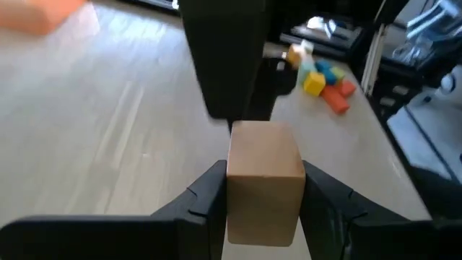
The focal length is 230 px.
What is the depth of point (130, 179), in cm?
24.9
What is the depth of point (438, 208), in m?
0.353
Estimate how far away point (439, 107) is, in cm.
220.2
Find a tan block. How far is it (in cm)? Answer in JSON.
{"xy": [263, 180], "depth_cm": 8.5}
